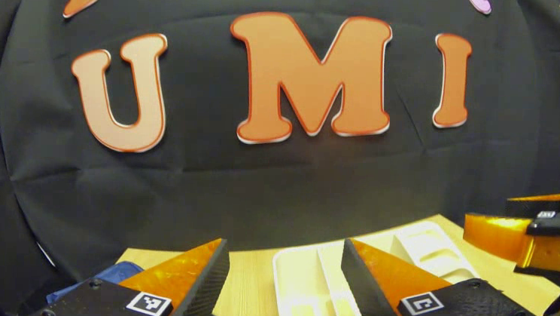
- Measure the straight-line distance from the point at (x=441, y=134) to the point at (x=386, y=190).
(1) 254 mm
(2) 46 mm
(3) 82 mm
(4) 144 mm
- (1)
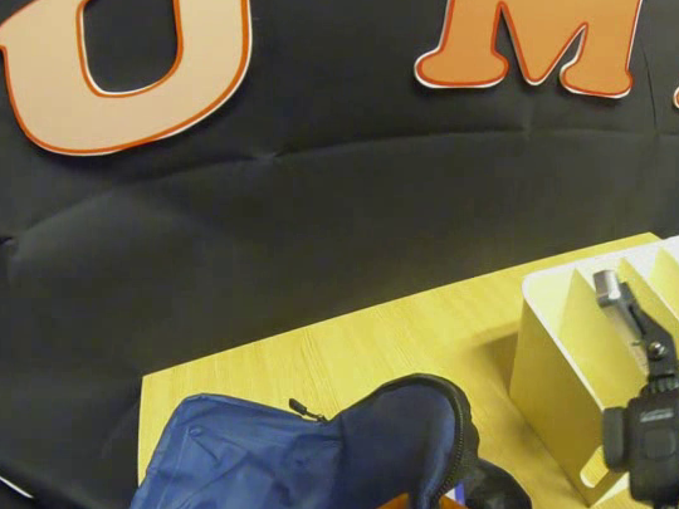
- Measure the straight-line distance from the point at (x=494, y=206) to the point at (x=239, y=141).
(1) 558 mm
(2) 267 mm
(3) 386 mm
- (3)
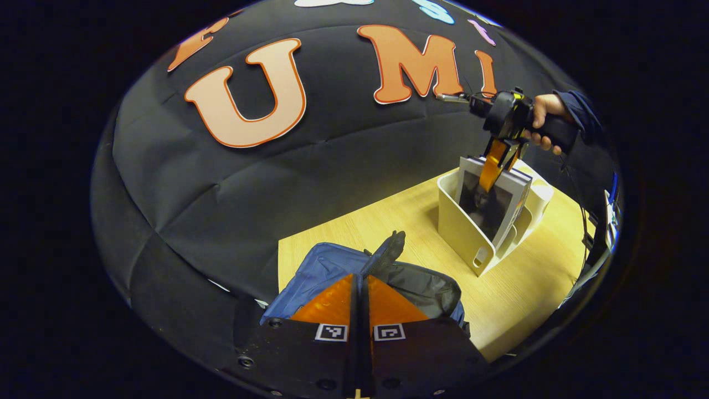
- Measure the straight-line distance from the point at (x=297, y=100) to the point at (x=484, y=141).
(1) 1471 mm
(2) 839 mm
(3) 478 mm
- (2)
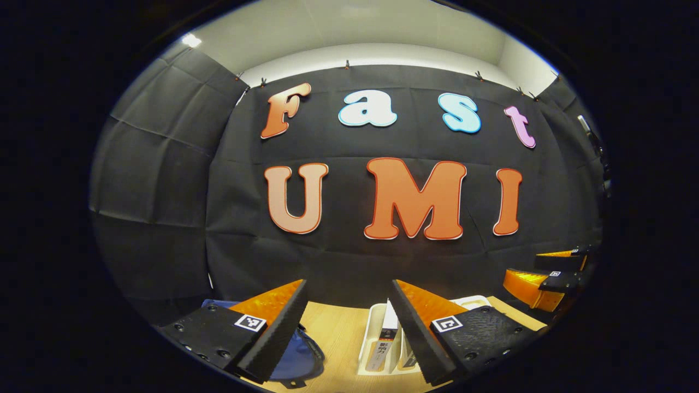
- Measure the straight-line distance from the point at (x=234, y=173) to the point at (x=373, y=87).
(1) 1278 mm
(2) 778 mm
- (2)
